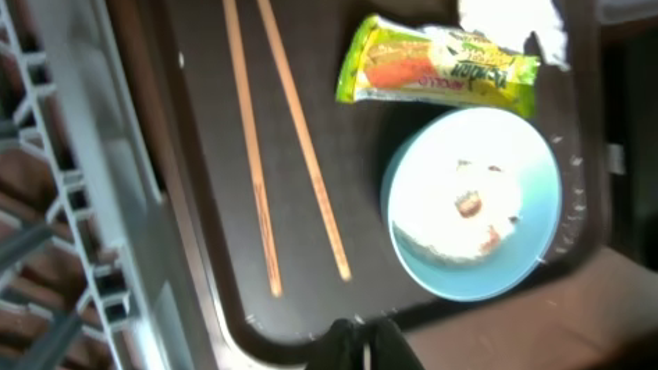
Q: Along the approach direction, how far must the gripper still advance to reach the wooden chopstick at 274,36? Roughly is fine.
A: 21cm
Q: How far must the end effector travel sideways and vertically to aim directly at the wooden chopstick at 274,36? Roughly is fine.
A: left: 5cm / up: 3cm
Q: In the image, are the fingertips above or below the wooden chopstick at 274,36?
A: below
